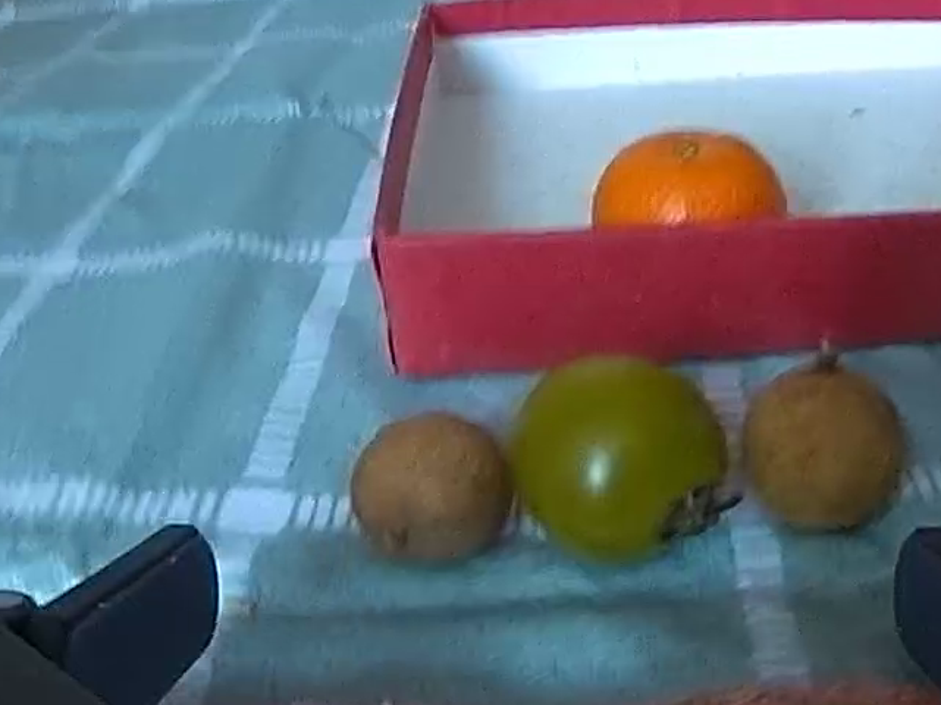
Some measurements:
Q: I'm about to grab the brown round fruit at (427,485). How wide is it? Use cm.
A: I'd put it at 2.6 cm.
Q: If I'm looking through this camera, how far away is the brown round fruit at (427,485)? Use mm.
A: Close to 173 mm.
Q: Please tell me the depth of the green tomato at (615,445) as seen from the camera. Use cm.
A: Approximately 16.7 cm.
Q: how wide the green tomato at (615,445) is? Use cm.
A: Close to 3.4 cm.
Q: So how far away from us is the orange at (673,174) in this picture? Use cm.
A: Looks like 23.3 cm.
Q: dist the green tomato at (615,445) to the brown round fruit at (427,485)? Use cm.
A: They're about 3.1 cm apart.
